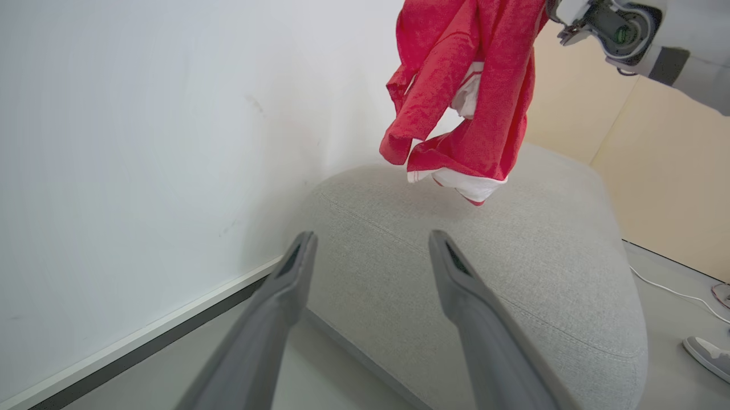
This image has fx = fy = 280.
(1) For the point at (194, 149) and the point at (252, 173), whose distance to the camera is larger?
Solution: The point at (252, 173).
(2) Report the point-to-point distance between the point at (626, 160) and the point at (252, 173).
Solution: 130.6 cm.
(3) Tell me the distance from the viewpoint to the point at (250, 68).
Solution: 42.3 cm.
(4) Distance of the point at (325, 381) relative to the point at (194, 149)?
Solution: 47.5 cm.
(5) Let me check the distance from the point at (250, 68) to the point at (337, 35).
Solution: 19.9 cm.
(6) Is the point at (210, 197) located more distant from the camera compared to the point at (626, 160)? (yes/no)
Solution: No.
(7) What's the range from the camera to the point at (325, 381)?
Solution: 53.7 cm.
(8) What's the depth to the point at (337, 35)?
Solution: 52.5 cm.
